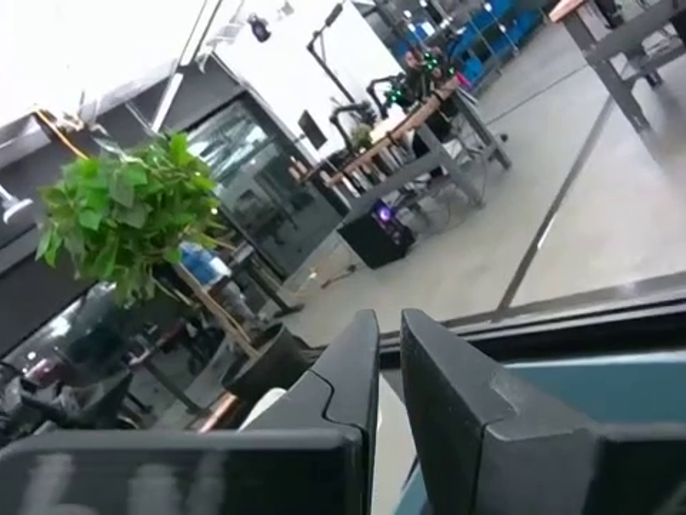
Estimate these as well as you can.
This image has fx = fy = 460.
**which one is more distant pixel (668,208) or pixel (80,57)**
pixel (80,57)

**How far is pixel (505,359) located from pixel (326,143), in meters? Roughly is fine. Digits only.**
3.7

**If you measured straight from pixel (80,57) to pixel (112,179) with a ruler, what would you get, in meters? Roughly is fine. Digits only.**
3.6

